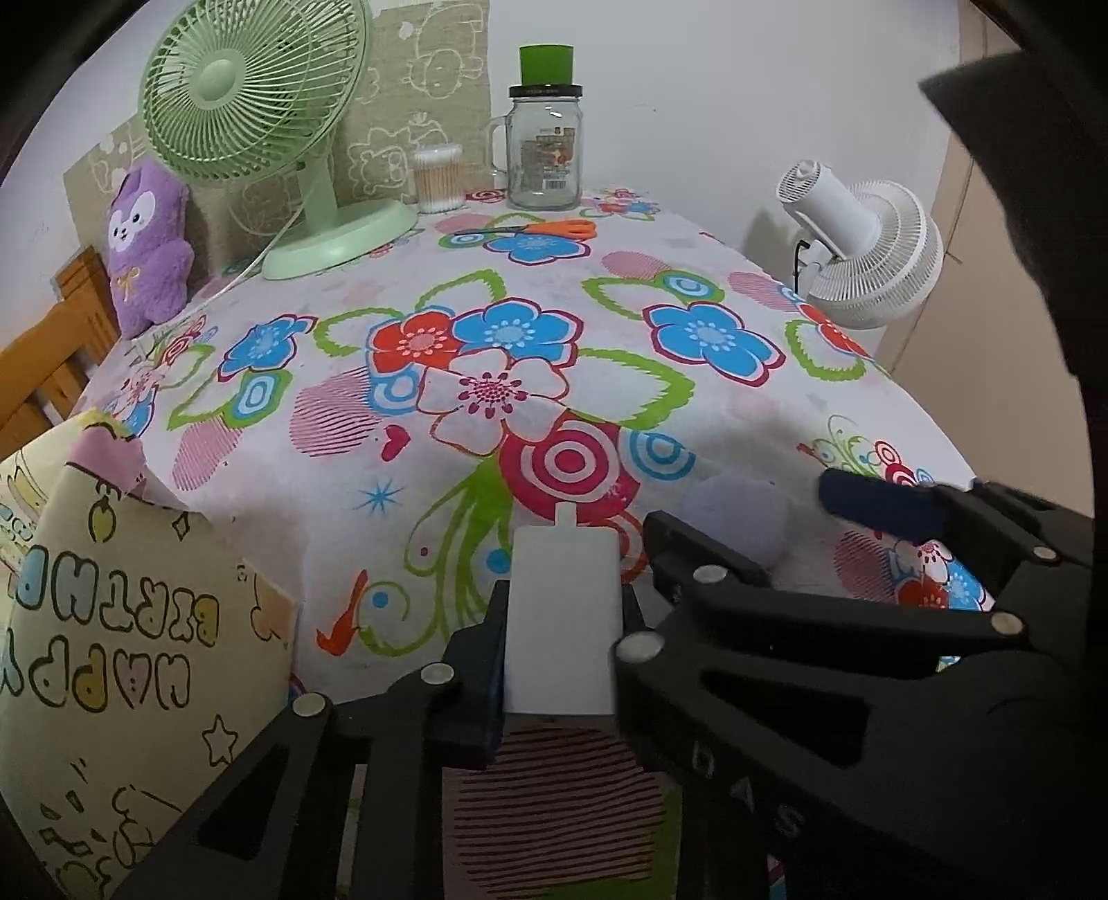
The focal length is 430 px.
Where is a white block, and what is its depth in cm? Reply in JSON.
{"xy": [563, 617], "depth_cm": 8.6}
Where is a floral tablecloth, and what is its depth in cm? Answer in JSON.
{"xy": [693, 430], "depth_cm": 17.5}
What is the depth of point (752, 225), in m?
0.594
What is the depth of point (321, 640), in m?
0.117
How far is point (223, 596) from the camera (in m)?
0.081
